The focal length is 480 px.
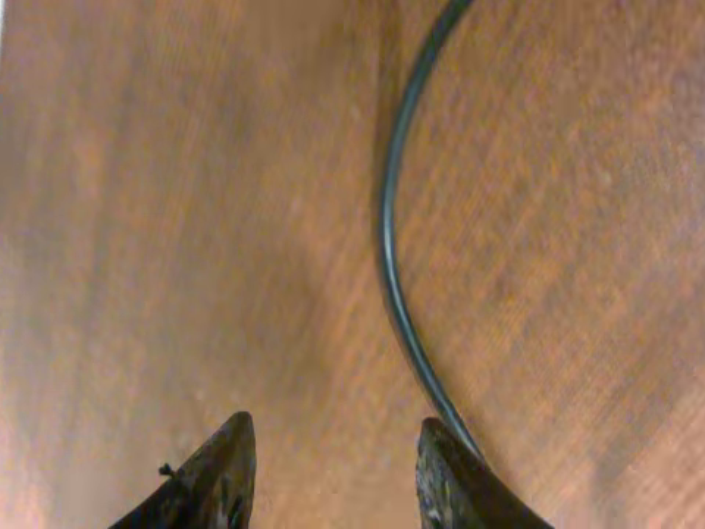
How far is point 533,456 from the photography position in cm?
16.1

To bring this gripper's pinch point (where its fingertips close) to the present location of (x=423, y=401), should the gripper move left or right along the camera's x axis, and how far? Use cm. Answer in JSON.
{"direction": "right", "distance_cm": 2.9}

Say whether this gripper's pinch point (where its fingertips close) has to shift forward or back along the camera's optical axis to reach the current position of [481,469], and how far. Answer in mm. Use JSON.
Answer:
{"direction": "back", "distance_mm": 24}

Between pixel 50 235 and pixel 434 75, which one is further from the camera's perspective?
pixel 50 235

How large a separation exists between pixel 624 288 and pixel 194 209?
164 millimetres

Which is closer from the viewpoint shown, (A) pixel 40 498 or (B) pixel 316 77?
(B) pixel 316 77

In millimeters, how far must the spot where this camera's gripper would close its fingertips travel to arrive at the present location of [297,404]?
109

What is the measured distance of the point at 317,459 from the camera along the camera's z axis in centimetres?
19.9

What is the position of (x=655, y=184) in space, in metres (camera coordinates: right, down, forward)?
(0.084, -0.022, 0.134)

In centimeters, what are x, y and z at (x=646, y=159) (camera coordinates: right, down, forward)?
(8.2, -2.9, 13.4)

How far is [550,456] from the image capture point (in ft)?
0.521

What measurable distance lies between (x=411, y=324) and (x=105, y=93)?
174 mm

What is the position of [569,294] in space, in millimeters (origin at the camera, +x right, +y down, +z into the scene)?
(67, 9, 148)

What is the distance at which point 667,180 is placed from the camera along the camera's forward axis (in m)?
0.133

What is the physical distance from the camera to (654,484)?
0.147 m

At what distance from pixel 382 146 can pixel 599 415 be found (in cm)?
11.2

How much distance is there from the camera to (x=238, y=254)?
0.651ft

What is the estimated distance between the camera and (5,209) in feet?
0.857

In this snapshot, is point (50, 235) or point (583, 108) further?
point (50, 235)

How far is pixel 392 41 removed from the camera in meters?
0.158

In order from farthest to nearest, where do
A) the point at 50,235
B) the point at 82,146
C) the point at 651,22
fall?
the point at 50,235 → the point at 82,146 → the point at 651,22

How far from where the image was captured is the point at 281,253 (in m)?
0.190

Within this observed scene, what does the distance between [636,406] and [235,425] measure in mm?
124

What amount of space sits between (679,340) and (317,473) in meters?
0.142

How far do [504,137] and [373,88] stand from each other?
0.047 meters

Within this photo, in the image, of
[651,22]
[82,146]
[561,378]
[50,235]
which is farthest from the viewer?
[50,235]

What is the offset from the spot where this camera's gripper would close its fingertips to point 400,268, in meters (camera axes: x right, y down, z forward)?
(0.020, -0.033, 0.075)
